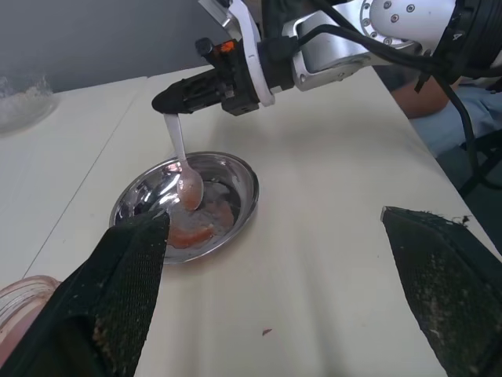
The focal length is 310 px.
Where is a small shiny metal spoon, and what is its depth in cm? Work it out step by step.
Position in the image: (190, 184)
Edges: (177, 115), (194, 210)
Size in pixels = √((194 − 177)² + (210 − 115)²) = 97 px
Real size ≈ 9.6 cm
Distance = focal length × real size ÷ size in pixels = 310 × 9.6 ÷ 97 = 30.7 cm
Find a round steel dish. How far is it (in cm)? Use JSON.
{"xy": [152, 192], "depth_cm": 31.5}
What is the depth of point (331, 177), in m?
0.298
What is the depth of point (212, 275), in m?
0.244
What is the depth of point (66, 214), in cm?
34.1
